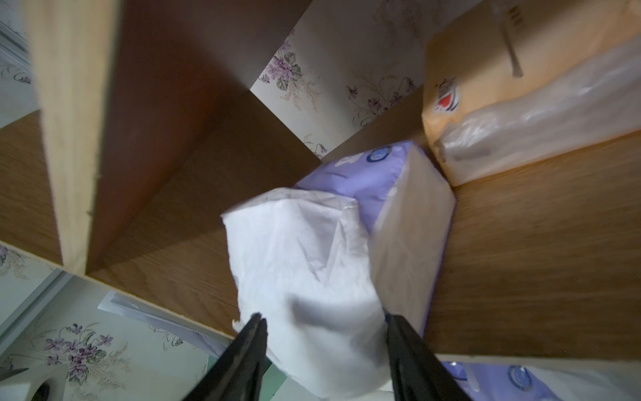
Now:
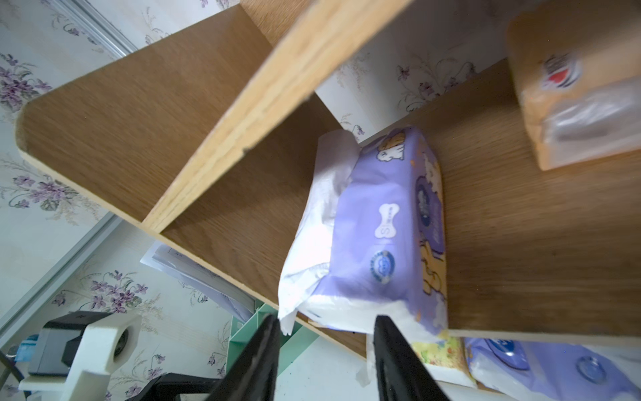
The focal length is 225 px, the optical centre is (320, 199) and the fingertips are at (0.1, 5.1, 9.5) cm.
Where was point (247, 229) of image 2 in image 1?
[188, 259]
